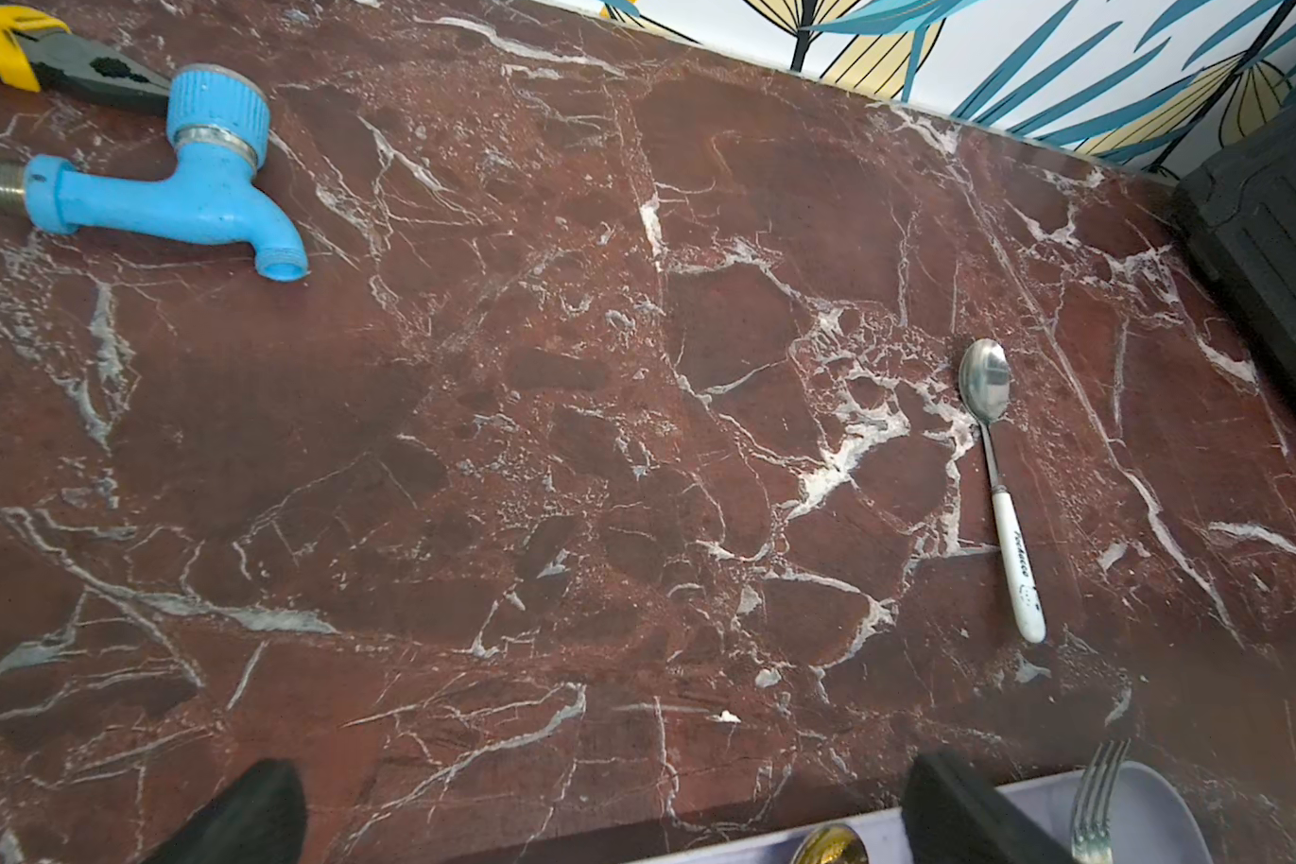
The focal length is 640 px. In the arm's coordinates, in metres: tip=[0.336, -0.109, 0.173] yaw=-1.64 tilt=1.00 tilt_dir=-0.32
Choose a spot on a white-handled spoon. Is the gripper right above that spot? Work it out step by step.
White-handled spoon: pixel (1018, 565)
Where the gripper would land: (446, 783)
Error right in the image ≈ 0.293 m
Error up in the image ≈ 0.095 m
Image right, in the arm's axes = (cos(yaw), sin(yaw)) = (cos(-1.64), sin(-1.64)) = (-0.069, -0.998)
Image up, in the arm's axes = (-sin(yaw), cos(yaw)) = (0.998, -0.069)
Move = error right * image right + error up * image up = 0.293 * (-0.069, -0.998) + 0.095 * (0.998, -0.069) = (0.075, -0.299) m
Target = tip + move = (0.336, -0.109) + (0.075, -0.299) = (0.411, -0.408) m
Length of the move = sqrt(0.075^2 + (-0.299)^2) = 0.308 m
Lined up (within 0.02 m)? 0.308 >= 0.02, so no
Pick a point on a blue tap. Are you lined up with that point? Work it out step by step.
Blue tap: pixel (172, 190)
Where the gripper would land: (446, 783)
Error right in the image ≈ -0.134 m
Error up in the image ≈ 0.197 m
Image right, in the arm's axes = (cos(yaw), sin(yaw)) = (cos(-1.64), sin(-1.64)) = (-0.069, -0.998)
Image up, in the arm's axes = (-sin(yaw), cos(yaw)) = (0.998, -0.069)
Move = error right * image right + error up * image up = -0.134 * (-0.069, -0.998) + 0.197 * (0.998, -0.069) = (0.206, 0.120) m
Target = tip + move = (0.336, -0.109) + (0.206, 0.120) = (0.542, 0.011) m
Length of the move = sqrt(0.206^2 + 0.120^2) = 0.238 m
Lined up (within 0.02 m)? 0.238 >= 0.02, so no
